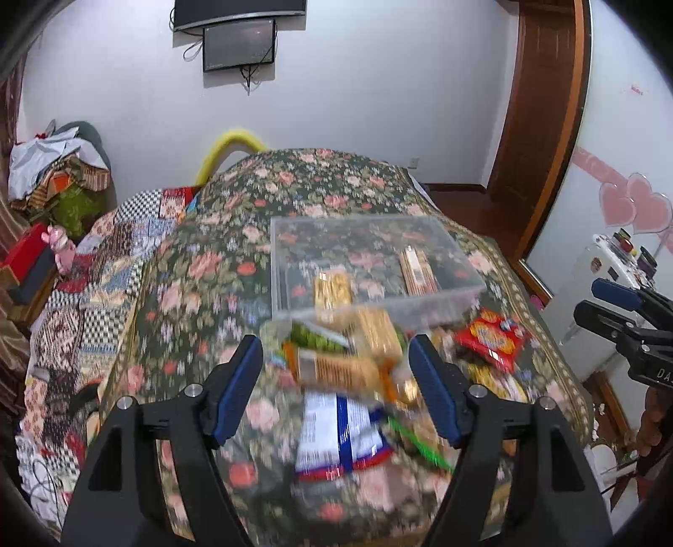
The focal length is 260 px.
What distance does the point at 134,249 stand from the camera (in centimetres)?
73.6

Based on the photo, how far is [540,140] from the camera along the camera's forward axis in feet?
4.334

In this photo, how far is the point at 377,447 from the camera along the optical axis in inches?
7.36

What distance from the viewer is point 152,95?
0.921 m

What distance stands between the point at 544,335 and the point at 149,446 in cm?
47.5

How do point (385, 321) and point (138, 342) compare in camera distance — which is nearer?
point (385, 321)

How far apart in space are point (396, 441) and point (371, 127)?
1751 millimetres

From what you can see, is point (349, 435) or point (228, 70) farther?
point (228, 70)

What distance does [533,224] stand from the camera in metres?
1.082

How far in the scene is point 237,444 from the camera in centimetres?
19.4

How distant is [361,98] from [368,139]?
0.999 ft

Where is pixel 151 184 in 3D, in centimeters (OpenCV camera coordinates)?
(-119.7, -56.4, 127.2)

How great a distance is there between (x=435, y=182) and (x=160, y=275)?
7.028ft

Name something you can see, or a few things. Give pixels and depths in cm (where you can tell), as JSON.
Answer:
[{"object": "red packet", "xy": [490, 339], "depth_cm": 27.5}, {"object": "white fridge", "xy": [589, 295]}, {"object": "gold bar", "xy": [332, 290], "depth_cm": 30.9}, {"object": "floral bedspread", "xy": [320, 185], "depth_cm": 67.7}, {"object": "clear plastic box", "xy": [295, 253]}, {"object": "striped bar", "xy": [419, 272], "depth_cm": 36.1}]

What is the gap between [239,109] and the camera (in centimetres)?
120.5

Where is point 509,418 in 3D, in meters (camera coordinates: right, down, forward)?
(0.052, 0.044, 0.056)

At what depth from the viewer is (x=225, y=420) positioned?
0.061 m

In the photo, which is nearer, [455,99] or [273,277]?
[273,277]
